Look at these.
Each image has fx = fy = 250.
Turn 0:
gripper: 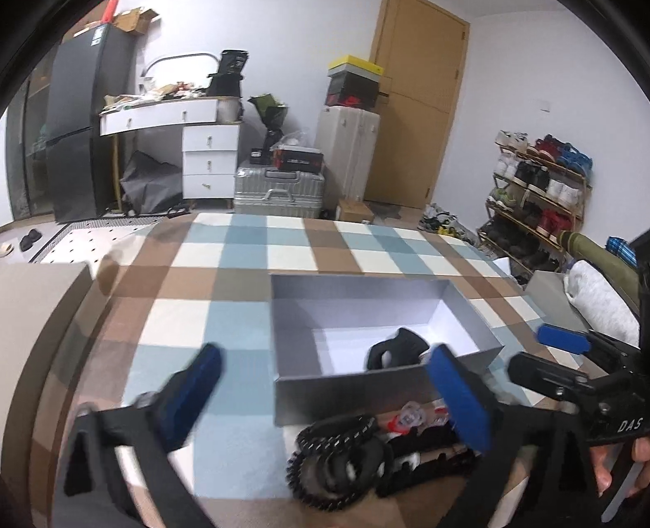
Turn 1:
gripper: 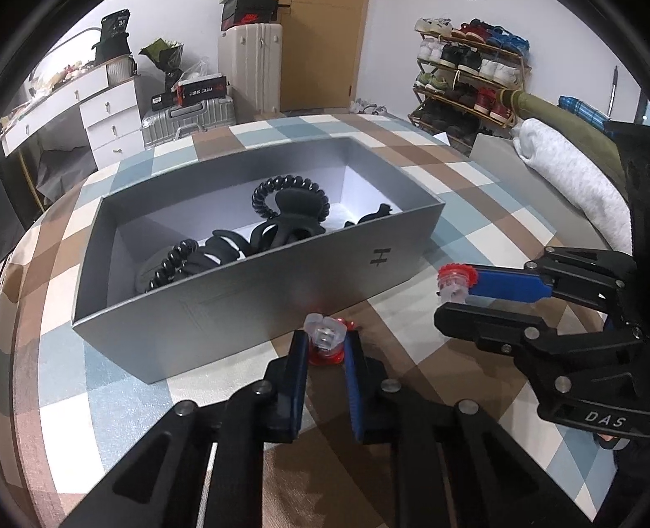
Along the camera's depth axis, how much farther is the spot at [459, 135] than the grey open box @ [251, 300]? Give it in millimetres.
1079
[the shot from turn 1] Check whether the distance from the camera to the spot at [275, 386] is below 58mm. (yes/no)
no
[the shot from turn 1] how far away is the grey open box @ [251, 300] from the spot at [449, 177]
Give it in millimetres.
309
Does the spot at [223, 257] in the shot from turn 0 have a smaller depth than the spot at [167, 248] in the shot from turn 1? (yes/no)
no
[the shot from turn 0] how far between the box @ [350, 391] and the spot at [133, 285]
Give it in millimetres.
260
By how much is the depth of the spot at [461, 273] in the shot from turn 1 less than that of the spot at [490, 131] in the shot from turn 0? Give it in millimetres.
1389
